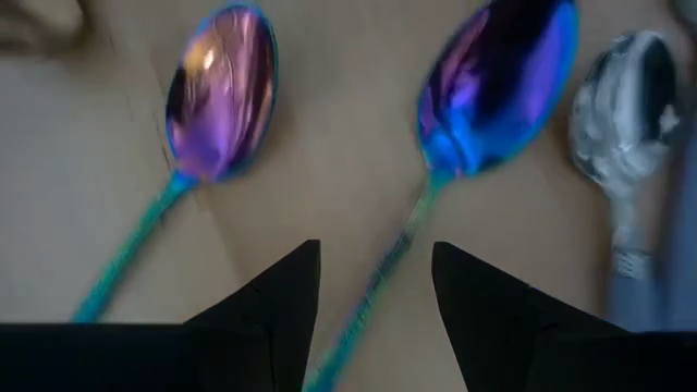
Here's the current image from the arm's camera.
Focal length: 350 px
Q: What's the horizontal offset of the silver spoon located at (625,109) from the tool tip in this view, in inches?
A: 3.1 inches to the right
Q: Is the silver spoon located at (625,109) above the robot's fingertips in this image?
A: yes
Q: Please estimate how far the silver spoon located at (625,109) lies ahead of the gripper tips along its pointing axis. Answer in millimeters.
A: 20 millimeters
